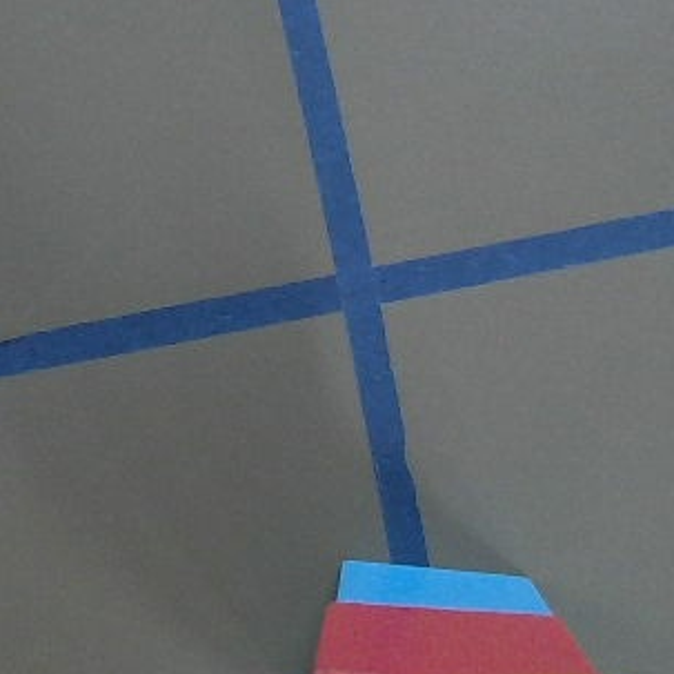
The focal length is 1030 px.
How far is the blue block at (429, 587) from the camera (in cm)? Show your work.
Actual size ≈ 4.9 cm
Opposite edges: (342, 580), (541, 598)
Size in the image = sqrt((541 - 342)^2 + (598 - 580)^2) = 200 px
Depth = focal length * actual size / size in the image = 1030 * 4.9 / 200 = 25.2 cm
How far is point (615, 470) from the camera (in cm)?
27.3
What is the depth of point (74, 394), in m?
0.273
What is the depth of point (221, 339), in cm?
27.4
